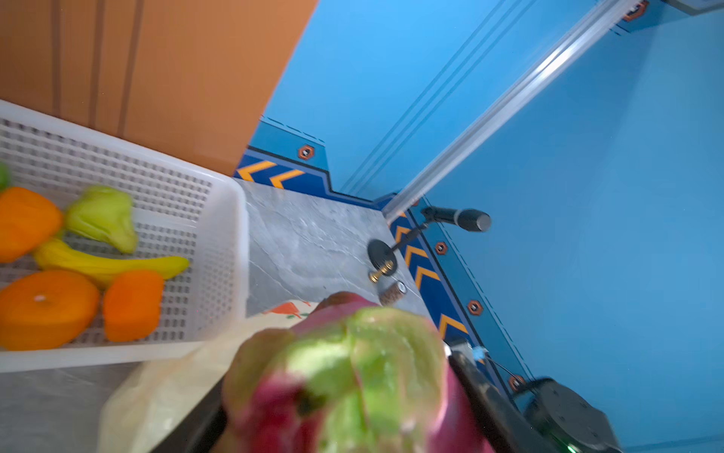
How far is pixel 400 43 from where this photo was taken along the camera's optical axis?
0.513m

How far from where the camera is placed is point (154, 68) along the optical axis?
0.392 meters

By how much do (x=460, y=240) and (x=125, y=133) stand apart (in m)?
0.861

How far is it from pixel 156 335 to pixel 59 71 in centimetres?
37.2

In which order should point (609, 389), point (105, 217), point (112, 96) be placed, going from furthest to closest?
point (609, 389) → point (112, 96) → point (105, 217)

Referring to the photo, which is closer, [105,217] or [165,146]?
[105,217]

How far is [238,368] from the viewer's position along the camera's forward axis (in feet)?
0.230

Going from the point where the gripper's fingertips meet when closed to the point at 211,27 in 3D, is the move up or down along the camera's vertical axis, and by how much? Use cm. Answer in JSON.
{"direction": "up", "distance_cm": 32.3}

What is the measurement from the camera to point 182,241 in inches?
16.76

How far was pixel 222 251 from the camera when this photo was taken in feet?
1.291

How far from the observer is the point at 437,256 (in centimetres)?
87.0

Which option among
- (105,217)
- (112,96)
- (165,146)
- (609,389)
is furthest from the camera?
(609,389)

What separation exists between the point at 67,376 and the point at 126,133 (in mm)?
361

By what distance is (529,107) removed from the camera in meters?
0.723

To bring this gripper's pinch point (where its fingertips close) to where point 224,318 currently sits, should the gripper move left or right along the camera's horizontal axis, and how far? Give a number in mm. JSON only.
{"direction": "left", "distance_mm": 172}

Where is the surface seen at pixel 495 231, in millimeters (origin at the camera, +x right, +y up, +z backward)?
(418, -25, -755)

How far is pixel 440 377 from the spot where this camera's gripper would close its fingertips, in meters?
0.036

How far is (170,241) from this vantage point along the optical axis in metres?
0.412

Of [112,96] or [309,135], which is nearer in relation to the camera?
[112,96]

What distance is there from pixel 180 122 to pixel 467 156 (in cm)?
78.5

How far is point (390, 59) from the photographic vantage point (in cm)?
53.1

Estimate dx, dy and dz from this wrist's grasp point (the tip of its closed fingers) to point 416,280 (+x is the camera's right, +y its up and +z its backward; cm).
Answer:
(22.1, -14.5, -82.1)

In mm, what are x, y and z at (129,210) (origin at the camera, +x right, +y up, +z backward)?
(-314, 16, -351)

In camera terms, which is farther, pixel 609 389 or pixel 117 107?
pixel 609 389

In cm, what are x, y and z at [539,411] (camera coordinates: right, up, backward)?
(19.3, -18.6, -26.6)

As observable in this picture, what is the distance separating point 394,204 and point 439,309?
1.273 ft

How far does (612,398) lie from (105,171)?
3.367ft
